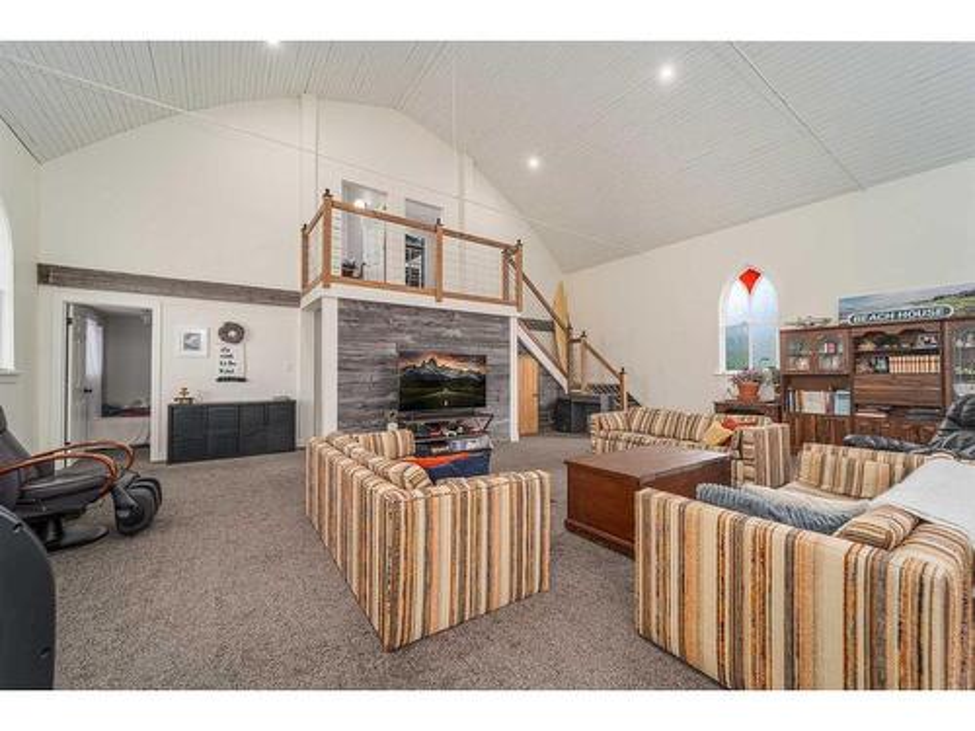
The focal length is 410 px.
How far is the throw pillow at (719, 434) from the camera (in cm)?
436.3
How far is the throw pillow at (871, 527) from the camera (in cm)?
132.2
